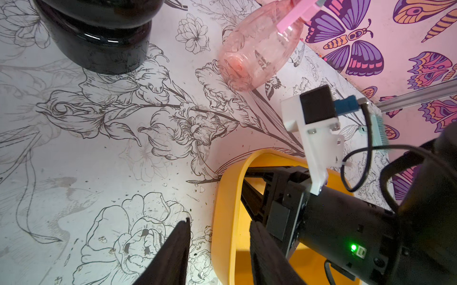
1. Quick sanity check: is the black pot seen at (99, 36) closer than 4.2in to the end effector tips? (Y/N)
N.
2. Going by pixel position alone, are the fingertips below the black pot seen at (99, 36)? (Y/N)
Y.
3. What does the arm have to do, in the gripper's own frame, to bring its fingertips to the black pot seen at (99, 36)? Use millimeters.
Left: 104mm / up: 101mm / forward: 99mm.
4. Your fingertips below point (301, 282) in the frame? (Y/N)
N.
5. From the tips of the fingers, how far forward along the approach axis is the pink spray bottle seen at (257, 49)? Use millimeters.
167mm.
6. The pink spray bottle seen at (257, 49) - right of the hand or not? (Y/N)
Y.
